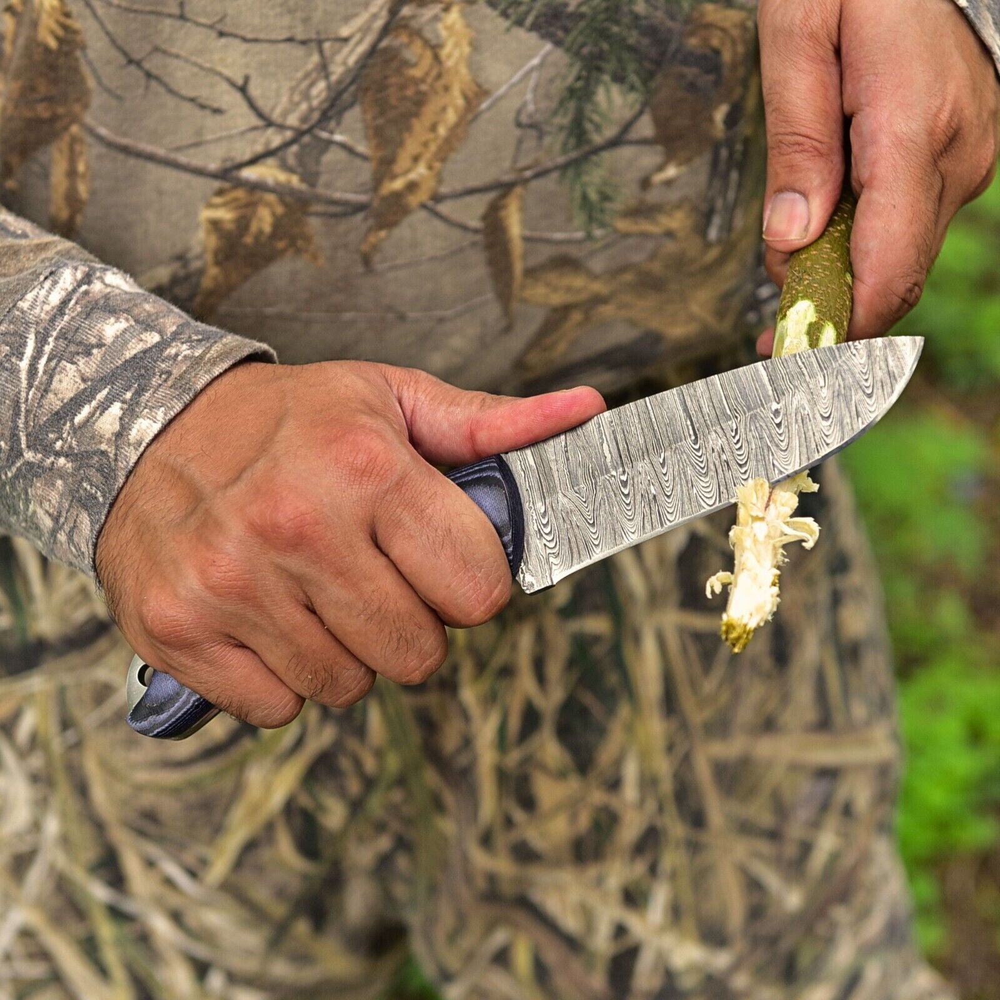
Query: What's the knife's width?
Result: ~36 mm
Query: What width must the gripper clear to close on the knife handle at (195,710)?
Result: ~28 mm
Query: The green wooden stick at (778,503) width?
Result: ~19 mm
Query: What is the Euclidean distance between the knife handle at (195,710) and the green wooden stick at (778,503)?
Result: ~174 mm
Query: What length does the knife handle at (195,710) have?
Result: ~128 mm
